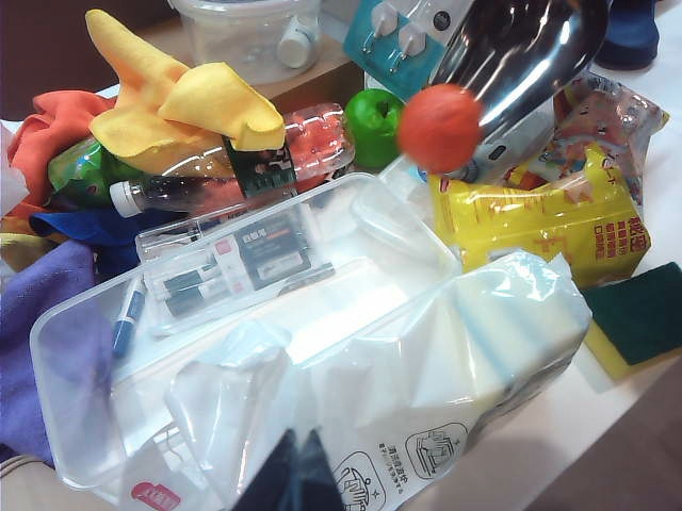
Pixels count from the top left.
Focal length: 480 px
the surface at (559, 172) camera depth ... 45.6 cm
distance between the surface at (237, 468) and the surface at (357, 84) ... 45.0 cm
distance from the surface at (577, 367) to the surface at (635, 366) ... 4.4 cm
the surface at (658, 175) camera depth ... 53.3 cm
distant one of the surface at (577, 367), the surface at (54, 449) ... The surface at (577, 367)
